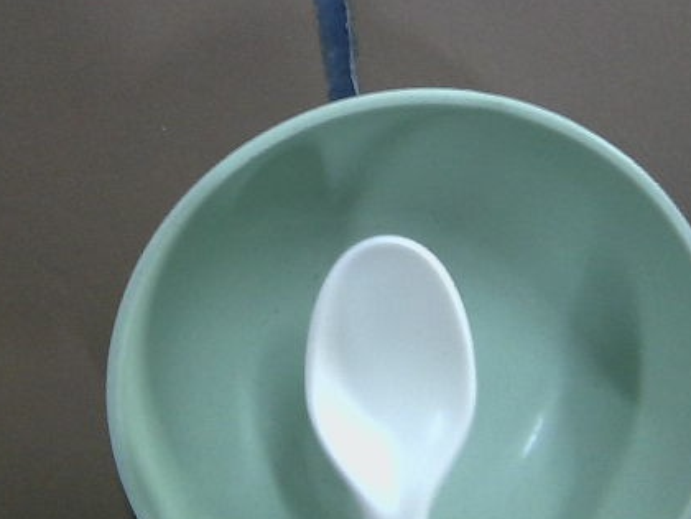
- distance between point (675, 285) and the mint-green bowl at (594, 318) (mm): 31
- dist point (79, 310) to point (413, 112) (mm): 117
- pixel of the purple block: No purple block in view.
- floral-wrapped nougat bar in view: No.
